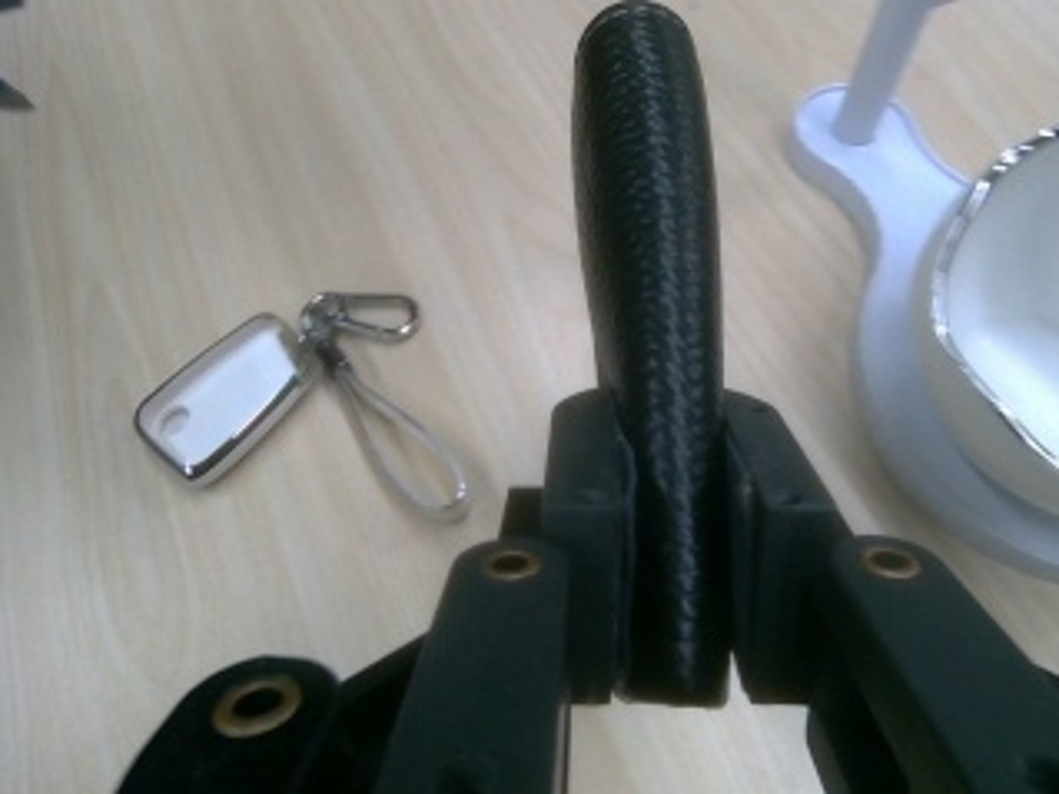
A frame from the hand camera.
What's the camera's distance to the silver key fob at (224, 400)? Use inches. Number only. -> 11
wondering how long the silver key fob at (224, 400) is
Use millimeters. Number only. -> 67
